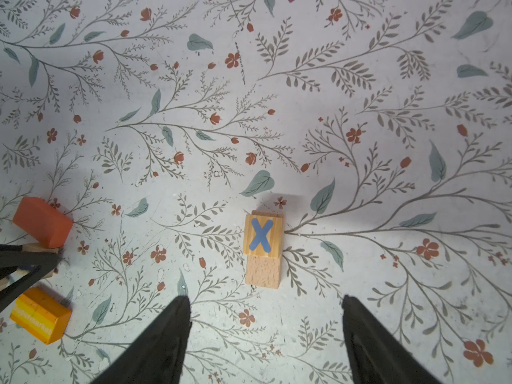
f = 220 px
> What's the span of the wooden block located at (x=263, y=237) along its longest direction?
Approximately 0.060 metres.
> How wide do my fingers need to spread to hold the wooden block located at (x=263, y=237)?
I'd estimate 0.031 metres.
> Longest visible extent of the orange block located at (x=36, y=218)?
I'd say 0.063 metres.
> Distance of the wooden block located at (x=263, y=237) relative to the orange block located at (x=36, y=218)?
The distance is about 0.255 metres.
